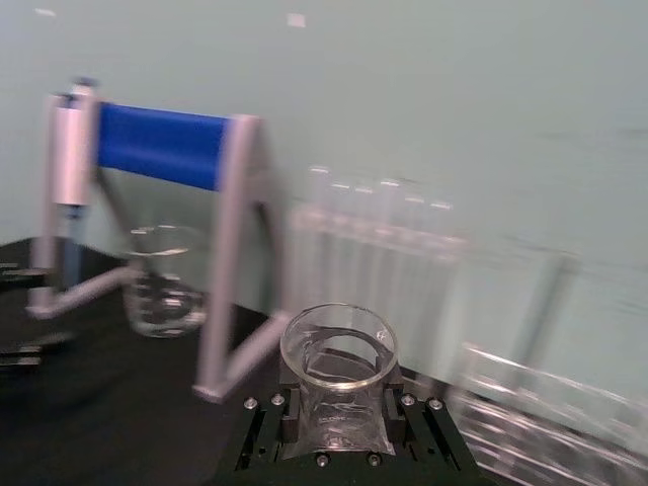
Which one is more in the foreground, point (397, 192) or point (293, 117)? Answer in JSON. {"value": "point (397, 192)"}
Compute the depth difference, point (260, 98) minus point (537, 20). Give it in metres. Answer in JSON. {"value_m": 0.143}
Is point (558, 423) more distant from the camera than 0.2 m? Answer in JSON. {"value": true}
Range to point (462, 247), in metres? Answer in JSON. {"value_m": 0.388}
